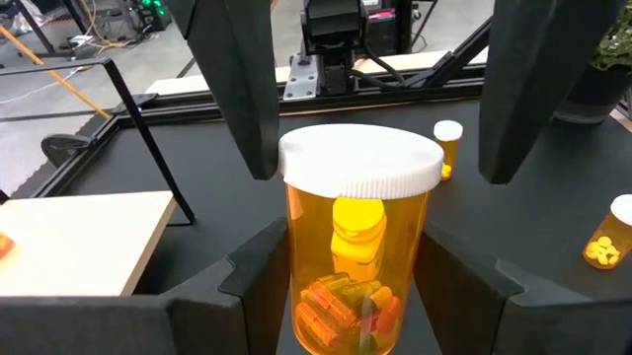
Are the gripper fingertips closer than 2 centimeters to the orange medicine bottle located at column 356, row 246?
no
